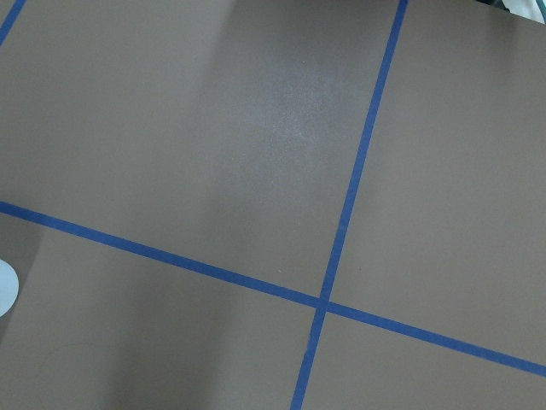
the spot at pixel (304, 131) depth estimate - 42 cm.
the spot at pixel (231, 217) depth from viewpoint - 40 cm.
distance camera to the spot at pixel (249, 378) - 37 cm.
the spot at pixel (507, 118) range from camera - 45 cm.
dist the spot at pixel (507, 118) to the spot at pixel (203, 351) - 42 cm.
